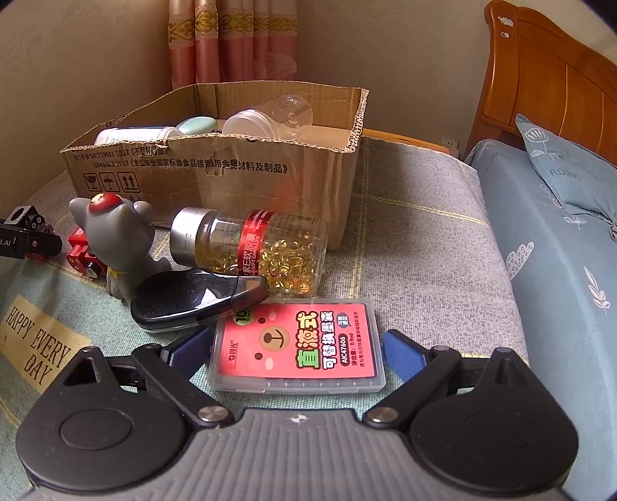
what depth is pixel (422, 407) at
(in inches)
The camera is 2.4 inches from pixel (422, 407).
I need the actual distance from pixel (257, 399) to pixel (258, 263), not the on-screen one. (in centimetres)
Somewhere around 7.1 centimetres.
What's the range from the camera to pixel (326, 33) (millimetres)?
Its depth is about 863 millimetres.
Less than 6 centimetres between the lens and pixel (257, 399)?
No.
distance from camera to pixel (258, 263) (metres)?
It's roughly 0.154 metres from the lens.
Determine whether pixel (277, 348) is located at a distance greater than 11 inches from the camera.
No.
